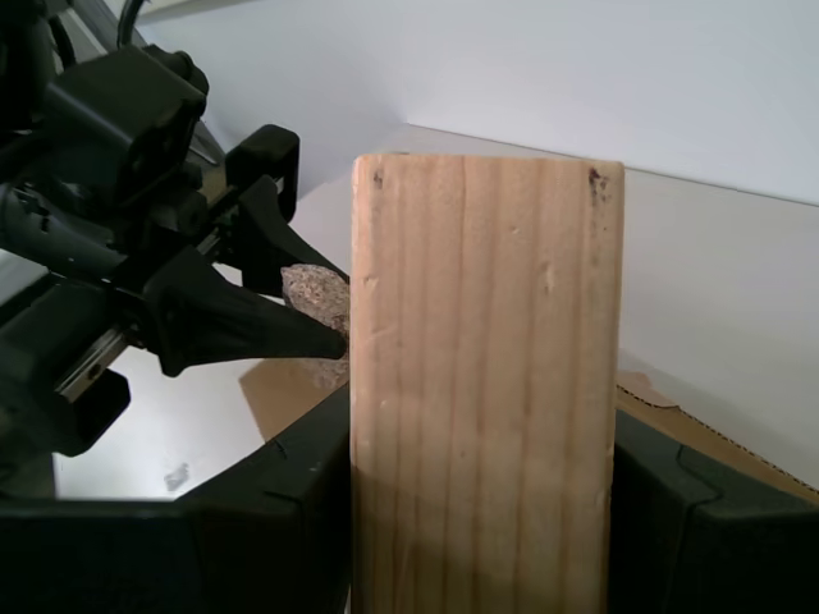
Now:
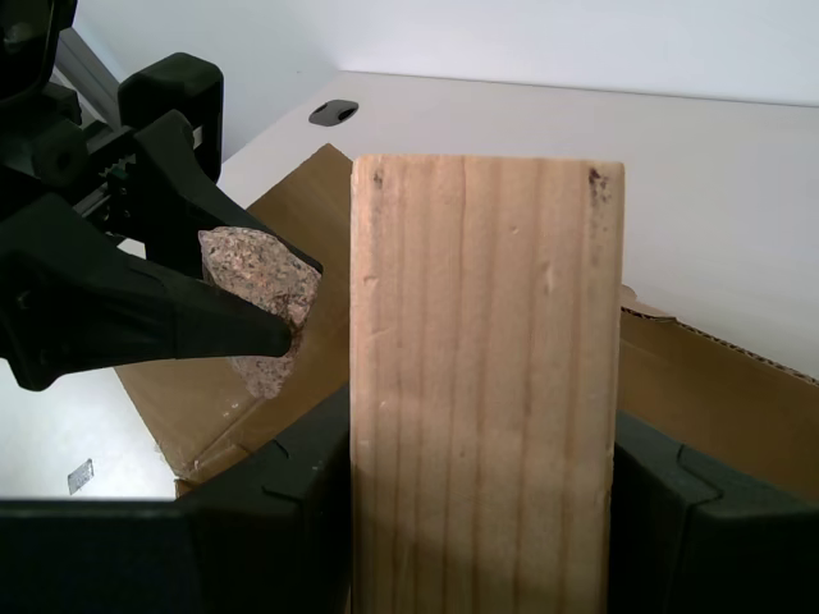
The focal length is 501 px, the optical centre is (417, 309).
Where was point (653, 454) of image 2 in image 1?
on the gripper
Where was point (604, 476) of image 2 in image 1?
on the gripper
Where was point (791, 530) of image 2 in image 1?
on the gripper
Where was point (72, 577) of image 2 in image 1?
on the gripper
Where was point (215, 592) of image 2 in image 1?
on the gripper
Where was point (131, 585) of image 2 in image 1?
on the gripper
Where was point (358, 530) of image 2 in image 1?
on the gripper
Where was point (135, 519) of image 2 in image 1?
on the gripper
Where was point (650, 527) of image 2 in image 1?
on the gripper
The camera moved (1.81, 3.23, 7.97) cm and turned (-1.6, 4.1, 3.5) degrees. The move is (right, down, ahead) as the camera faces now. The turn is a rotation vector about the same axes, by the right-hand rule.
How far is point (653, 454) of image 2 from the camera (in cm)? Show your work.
In image 1: it moves with the camera, so can't triangulate
Depth by eye ≈ 7.0 cm
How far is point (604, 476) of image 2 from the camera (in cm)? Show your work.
In image 1: it moves with the camera, so can't triangulate
Depth by eye ≈ 7.0 cm
